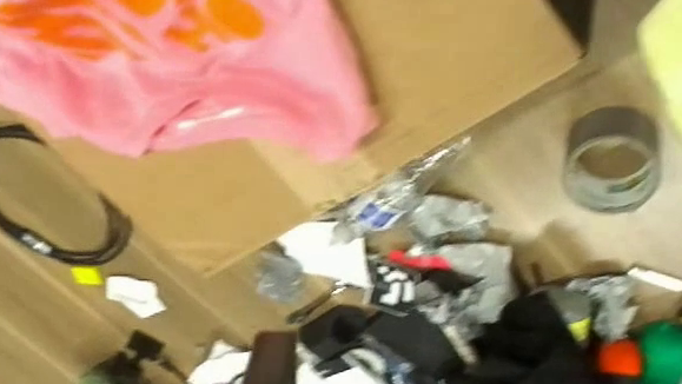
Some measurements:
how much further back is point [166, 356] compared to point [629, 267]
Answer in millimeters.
331 millimeters

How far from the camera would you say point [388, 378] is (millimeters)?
1072 millimeters

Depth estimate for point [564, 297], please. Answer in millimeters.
925 millimeters

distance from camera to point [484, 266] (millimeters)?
940 millimeters

